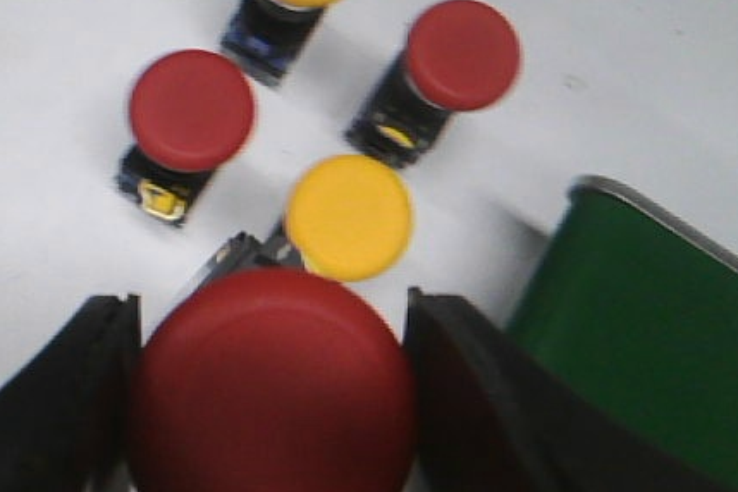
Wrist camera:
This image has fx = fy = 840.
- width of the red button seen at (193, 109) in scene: 3.6 cm
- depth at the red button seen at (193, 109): 24.5 cm
